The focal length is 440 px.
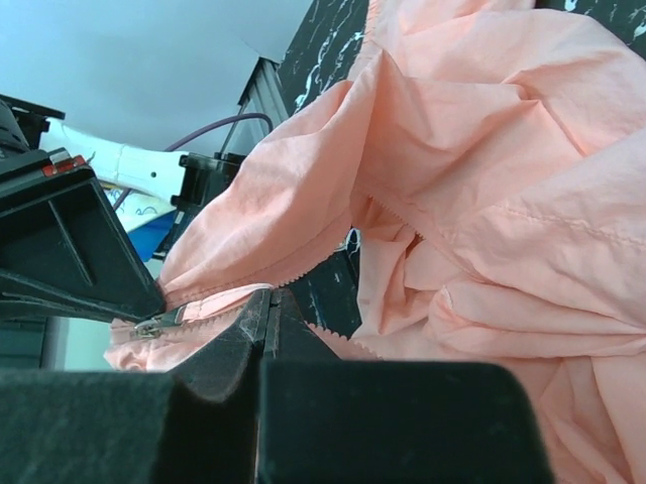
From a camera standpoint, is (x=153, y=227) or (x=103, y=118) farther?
(x=153, y=227)

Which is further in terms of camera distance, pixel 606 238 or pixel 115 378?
pixel 606 238

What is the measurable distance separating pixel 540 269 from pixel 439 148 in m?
0.103

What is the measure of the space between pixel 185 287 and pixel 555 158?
226mm

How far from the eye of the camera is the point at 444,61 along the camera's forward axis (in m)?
0.337

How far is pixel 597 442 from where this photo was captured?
236 millimetres

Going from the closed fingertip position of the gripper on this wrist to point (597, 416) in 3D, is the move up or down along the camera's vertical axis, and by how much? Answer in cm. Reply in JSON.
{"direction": "down", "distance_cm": 7.3}

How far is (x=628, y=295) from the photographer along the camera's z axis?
0.660 ft

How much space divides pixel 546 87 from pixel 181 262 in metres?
0.245

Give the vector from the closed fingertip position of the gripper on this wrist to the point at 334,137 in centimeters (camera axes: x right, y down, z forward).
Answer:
(2.3, -6.8, 5.6)

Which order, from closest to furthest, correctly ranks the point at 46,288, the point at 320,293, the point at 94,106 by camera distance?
the point at 46,288
the point at 320,293
the point at 94,106

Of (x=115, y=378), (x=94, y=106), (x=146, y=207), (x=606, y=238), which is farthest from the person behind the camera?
(x=146, y=207)

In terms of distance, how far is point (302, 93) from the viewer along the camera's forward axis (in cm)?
61.4

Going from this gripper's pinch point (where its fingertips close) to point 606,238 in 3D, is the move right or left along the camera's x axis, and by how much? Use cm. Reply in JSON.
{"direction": "right", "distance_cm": 14.8}

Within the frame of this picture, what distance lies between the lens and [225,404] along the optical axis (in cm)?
4.4

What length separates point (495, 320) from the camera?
10.96 inches

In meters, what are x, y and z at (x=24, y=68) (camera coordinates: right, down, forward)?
(-0.455, -0.266, 0.635)

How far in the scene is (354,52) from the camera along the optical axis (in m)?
0.516

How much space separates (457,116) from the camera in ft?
0.971

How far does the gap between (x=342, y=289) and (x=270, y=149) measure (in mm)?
283

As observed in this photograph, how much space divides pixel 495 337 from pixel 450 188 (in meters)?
0.110

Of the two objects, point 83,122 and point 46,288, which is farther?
point 83,122

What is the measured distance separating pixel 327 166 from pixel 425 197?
15.7 centimetres

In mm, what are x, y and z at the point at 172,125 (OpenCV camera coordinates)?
(-276, -213, 782)

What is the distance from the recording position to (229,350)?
0.089 m

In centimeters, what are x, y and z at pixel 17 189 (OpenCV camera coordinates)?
(-14.1, -2.5, 19.2)

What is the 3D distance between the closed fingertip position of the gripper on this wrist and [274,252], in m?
0.056
